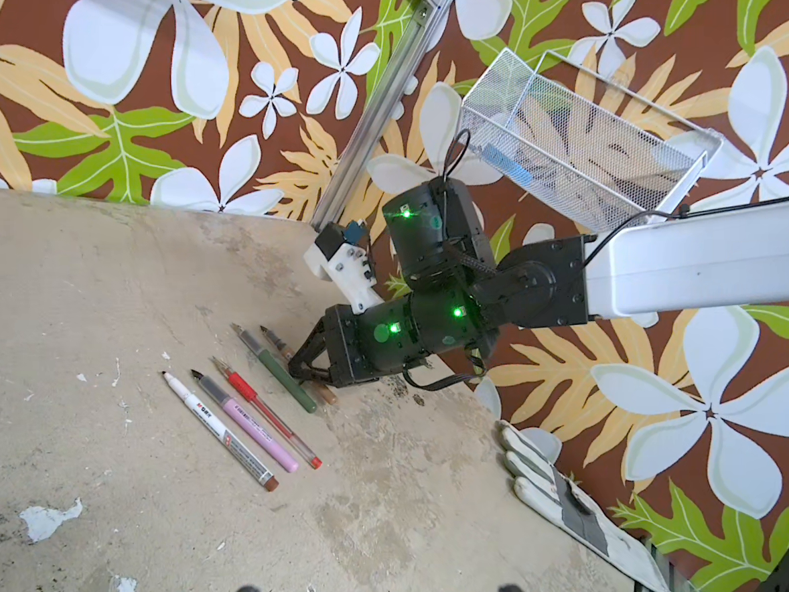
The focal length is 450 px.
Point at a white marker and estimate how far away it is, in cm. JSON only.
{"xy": [196, 406], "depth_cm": 36.3}
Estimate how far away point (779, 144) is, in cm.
51.2
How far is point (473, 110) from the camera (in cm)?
55.6
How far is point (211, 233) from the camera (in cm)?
59.0
